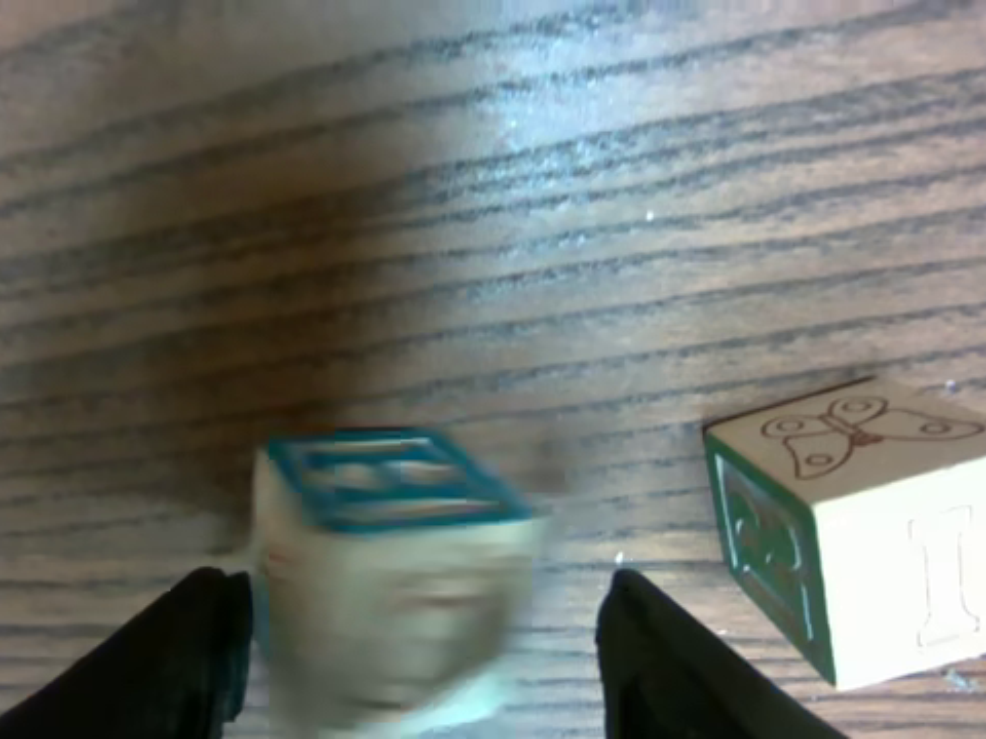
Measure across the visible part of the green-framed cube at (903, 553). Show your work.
Real size ≈ 4.2 cm
Opposite edges: (860, 383), (932, 668)
Size in pixels = √((932 − 860)² + (668 − 383)²) = 294 px
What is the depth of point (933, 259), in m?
0.105
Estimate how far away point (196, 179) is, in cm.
9.8
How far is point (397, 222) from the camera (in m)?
0.100
